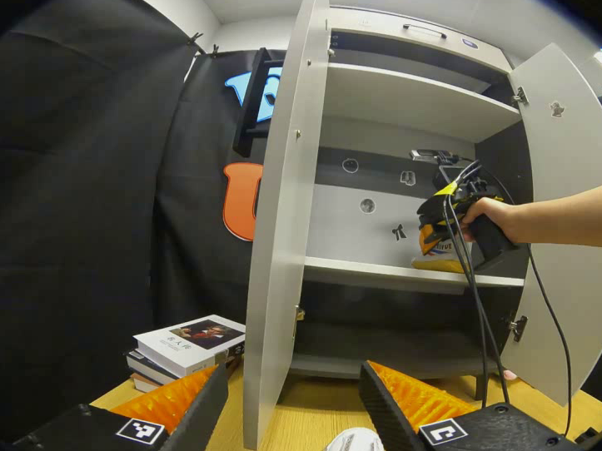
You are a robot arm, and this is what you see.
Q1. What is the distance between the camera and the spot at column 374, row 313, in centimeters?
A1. 60 centimeters or so.

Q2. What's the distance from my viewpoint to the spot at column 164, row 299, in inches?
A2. It's 30 inches away.

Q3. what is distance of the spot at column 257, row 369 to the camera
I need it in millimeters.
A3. Its depth is about 163 millimeters.

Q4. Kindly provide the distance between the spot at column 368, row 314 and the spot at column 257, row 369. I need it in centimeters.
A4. That's roughly 50 centimeters.

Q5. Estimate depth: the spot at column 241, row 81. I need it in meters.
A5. It's about 0.85 meters away.

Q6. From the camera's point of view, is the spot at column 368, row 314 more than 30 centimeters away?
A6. yes

